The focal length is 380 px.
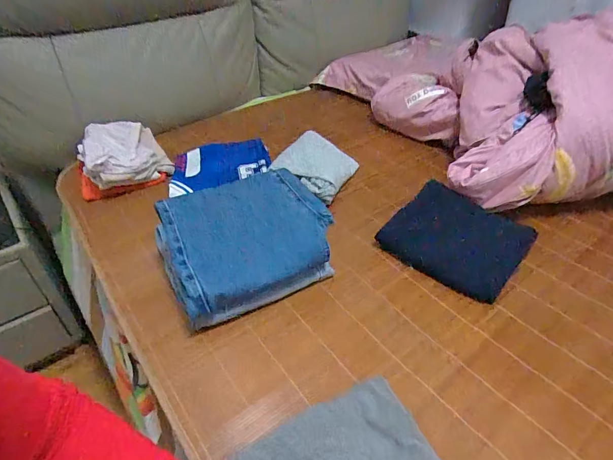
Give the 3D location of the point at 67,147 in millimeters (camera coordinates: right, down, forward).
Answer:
(-598, -207, 952)

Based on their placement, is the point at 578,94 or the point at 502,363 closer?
the point at 502,363

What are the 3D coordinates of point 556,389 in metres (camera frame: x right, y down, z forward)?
(0.355, 0.226, 0.540)

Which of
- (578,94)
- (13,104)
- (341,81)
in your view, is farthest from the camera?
(341,81)

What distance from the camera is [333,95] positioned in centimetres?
130.1

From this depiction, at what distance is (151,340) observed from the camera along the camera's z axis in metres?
0.602

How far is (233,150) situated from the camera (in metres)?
0.955

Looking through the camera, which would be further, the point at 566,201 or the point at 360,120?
the point at 360,120

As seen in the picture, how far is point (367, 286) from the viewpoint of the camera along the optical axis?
68.0 cm

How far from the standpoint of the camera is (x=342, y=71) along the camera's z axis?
1367 mm

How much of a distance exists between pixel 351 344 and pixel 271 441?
0.190 meters

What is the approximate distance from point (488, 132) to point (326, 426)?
2.338 ft

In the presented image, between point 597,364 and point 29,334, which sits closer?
point 597,364

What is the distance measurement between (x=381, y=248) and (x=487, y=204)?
0.240 metres

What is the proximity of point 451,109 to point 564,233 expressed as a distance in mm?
433

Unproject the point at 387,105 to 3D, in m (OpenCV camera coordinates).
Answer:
(0.256, -0.395, 1.204)

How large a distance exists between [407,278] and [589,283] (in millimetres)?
336

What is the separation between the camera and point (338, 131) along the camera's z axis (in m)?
1.335

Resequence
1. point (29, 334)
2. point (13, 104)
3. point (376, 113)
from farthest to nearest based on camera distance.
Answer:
point (376, 113) → point (29, 334) → point (13, 104)

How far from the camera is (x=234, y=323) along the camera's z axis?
2.038 feet

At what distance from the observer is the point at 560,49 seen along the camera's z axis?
0.824 meters

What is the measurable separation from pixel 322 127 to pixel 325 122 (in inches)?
0.80

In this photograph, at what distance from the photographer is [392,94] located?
1.160m
